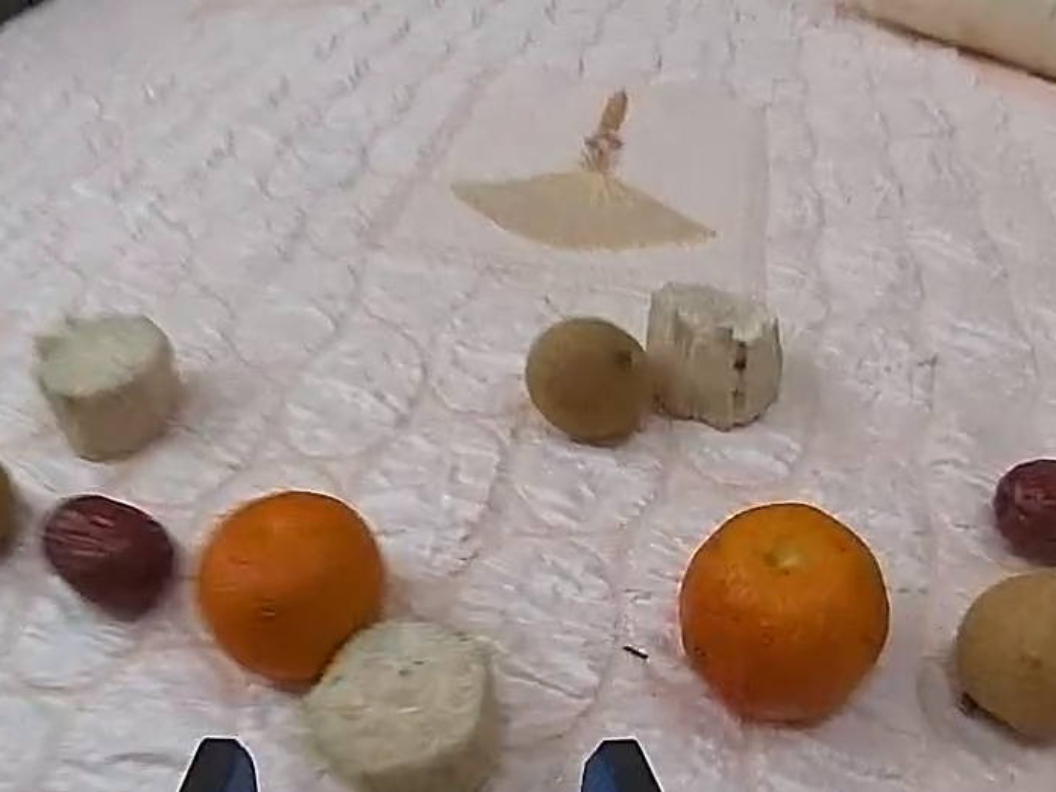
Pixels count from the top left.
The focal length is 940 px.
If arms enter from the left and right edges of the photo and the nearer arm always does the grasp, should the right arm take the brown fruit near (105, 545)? No
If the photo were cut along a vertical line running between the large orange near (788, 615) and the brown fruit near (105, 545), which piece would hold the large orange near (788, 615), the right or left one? Right
